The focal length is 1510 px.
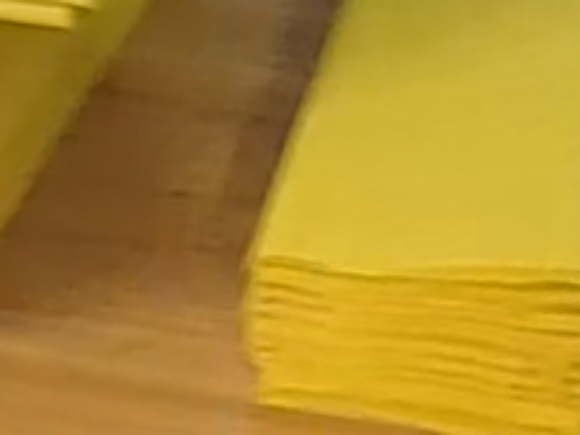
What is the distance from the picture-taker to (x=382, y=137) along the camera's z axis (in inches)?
21.51

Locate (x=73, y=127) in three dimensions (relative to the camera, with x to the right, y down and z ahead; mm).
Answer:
(-93, -40, 670)

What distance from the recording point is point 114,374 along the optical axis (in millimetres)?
567

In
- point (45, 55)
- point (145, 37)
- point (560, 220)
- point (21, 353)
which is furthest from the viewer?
point (145, 37)

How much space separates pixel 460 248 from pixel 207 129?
0.193 meters

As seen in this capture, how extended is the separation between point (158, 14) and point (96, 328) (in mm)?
228

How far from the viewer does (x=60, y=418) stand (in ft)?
1.812

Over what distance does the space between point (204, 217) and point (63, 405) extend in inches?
4.07

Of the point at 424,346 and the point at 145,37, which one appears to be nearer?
the point at 424,346

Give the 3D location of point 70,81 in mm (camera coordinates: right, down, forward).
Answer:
(-95, -60, 672)

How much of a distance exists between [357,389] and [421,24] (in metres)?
0.152

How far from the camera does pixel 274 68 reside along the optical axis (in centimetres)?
71.4

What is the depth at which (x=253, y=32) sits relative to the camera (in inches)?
29.47

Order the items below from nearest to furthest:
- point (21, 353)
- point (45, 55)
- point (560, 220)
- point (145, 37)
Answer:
point (560, 220)
point (21, 353)
point (45, 55)
point (145, 37)

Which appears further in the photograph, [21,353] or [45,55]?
[45,55]

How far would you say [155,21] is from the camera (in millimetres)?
749

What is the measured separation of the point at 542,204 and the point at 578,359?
54 millimetres

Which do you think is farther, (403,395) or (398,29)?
(398,29)

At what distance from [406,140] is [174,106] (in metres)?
0.169

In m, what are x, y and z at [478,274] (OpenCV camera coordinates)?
(0.063, 0.019, 0.500)

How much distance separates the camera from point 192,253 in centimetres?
60.7

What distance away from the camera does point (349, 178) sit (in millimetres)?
535

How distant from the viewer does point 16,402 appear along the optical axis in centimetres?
55.8
